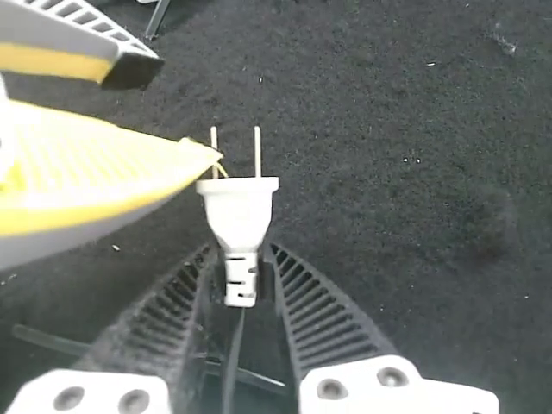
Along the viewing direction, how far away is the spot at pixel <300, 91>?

205 millimeters

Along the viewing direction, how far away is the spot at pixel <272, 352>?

165 millimeters

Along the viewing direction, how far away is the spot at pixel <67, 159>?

72 millimeters

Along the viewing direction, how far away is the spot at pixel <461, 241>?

192 millimeters

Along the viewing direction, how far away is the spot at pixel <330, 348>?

85 millimeters

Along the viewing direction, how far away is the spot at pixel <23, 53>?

92 millimeters

